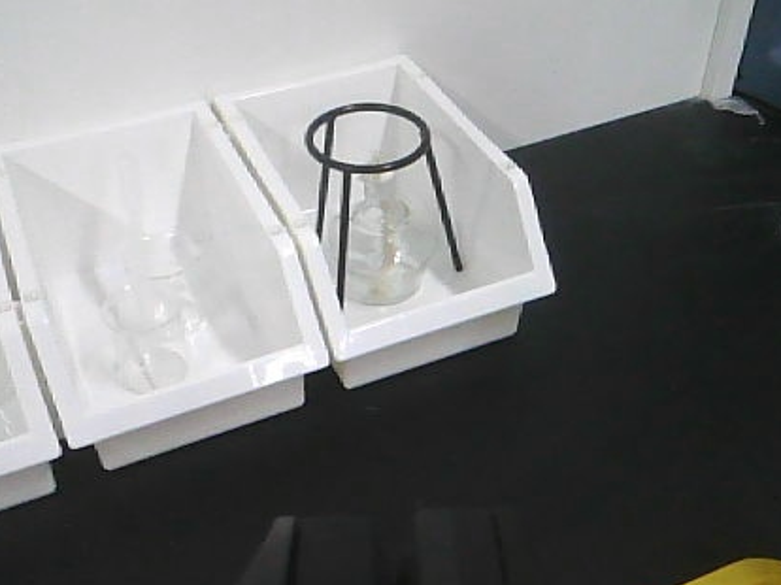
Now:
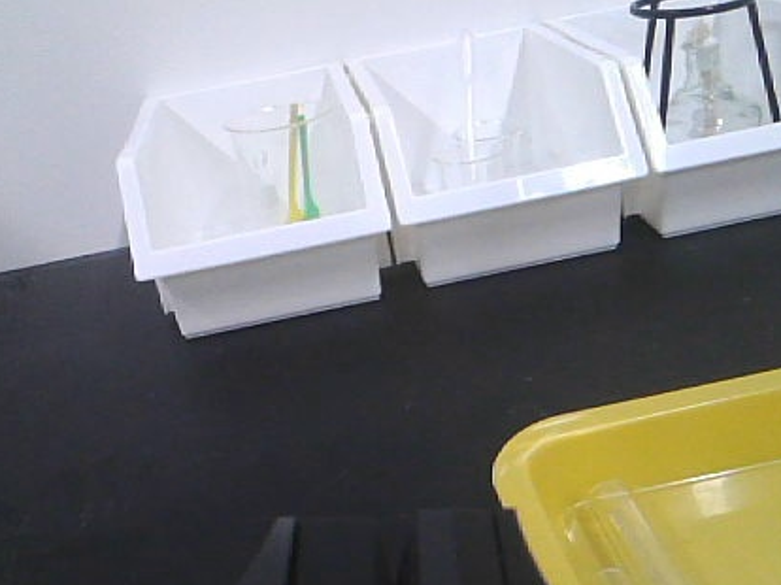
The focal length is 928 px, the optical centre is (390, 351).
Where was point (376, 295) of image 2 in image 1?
[51, 491]
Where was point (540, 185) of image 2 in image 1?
[221, 387]
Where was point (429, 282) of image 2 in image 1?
[109, 466]
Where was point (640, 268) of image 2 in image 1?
[324, 442]
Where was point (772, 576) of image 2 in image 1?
out of view
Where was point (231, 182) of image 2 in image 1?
out of view
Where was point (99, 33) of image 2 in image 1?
out of view
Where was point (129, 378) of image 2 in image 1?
out of view
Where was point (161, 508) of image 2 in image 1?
out of view
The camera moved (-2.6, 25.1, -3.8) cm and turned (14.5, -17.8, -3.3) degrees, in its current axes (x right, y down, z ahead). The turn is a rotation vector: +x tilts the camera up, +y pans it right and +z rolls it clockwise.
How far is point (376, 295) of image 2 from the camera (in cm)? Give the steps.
Same point in image 1: (51, 491)
Lens distortion: small
Without the rotation = (51, 491) rotated by (-14.5, 17.8, 3.3) degrees = (328, 718)
Shift in y = 718 - 295 = 423 px
Pixels from centre = 718 - 351 = 367 px
Depth = (focal length · move down - pixels from centre · move ahead) / shift = (928 · 25.1 - 367 · (-3.8)) / 423 = (23292.8 - (-1394.6)) / 423 = 24687.4 / 423 = 58.4 cm
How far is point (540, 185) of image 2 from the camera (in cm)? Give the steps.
Same point in image 1: (221, 387)
Lens distortion: small
Without the rotation = (221, 387) rotated by (-14.5, 17.8, 3.3) degrees = (503, 628)
Shift in y = 628 - 185 = 443 px
Pixels from centre = 628 - 351 = 277 px
Depth = (focal length · move down - pixels from centre · move ahead) / shift = (928 · 25.1 - 277 · (-3.8)) / 443 = (23292.8 - (-1052.6)) / 443 = 24345.4 / 443 = 55.0 cm
